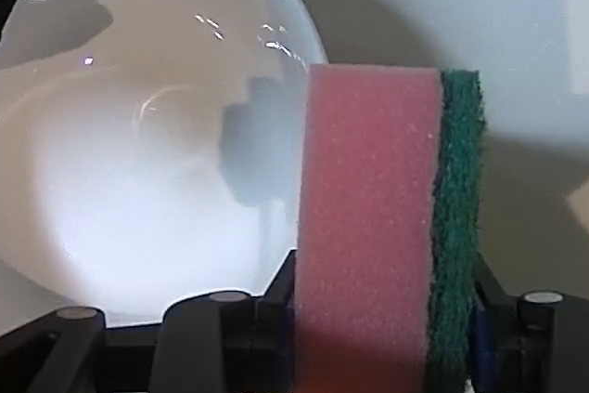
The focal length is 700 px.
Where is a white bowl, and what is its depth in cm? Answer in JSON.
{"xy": [118, 163], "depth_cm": 23.2}
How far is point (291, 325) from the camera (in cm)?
10.1
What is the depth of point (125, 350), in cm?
8.3
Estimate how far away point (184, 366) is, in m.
0.07
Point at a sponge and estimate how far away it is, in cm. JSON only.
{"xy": [391, 159], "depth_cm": 10.7}
